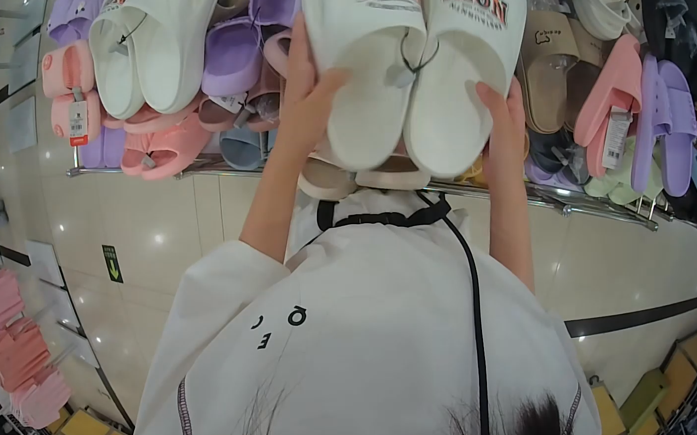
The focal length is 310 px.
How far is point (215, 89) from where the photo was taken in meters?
0.361

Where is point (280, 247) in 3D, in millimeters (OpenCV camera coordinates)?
(-77, 34, 340)

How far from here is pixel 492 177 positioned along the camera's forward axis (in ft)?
0.968

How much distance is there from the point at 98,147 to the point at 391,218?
672 millimetres

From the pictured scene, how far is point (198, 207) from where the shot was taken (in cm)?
143.9

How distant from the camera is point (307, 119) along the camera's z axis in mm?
269

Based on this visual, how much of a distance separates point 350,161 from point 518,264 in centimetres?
22.7

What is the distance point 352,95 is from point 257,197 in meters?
0.144

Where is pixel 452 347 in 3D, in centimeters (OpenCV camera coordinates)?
(7.3, 8.7, 18.6)

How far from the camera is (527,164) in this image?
58.1cm

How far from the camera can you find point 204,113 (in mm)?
466

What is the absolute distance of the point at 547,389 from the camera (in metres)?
0.157

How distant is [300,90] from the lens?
0.261 m

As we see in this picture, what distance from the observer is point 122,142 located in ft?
1.704

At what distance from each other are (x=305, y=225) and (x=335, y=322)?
0.857 ft

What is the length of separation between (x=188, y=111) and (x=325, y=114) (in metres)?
0.346

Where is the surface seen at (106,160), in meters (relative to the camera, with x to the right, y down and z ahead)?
(-0.546, -0.138, 0.528)
